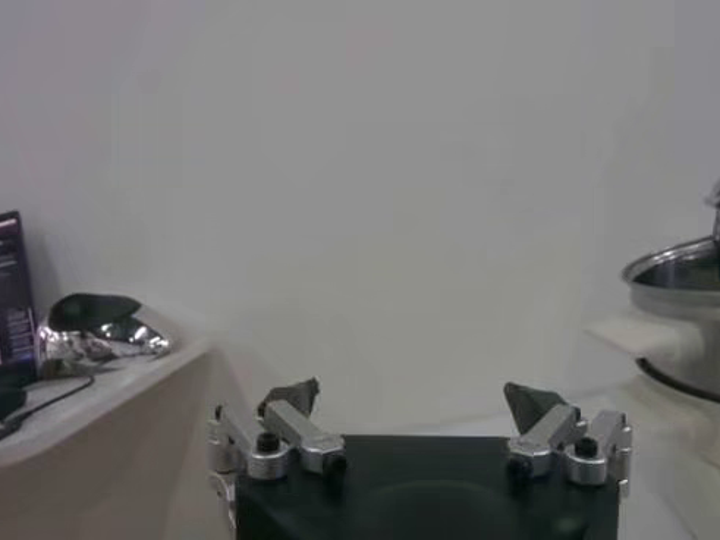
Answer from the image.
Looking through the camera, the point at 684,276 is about 438 mm away.
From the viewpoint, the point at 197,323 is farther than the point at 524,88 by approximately 110 mm.
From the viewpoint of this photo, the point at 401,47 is 684 mm away.
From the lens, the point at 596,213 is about 653 mm away.
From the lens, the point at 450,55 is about 673 mm away.
